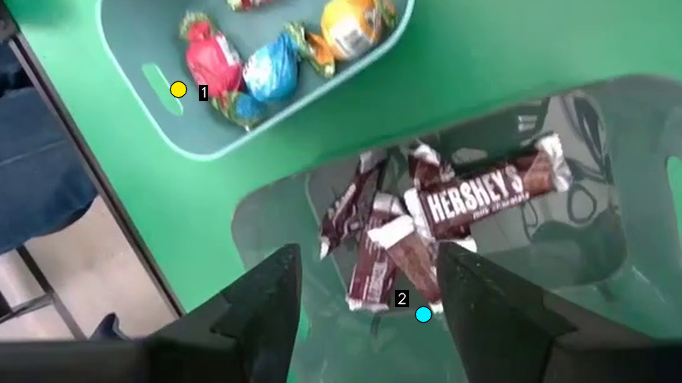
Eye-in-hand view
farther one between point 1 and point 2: point 2
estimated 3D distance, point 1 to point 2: 217 millimetres
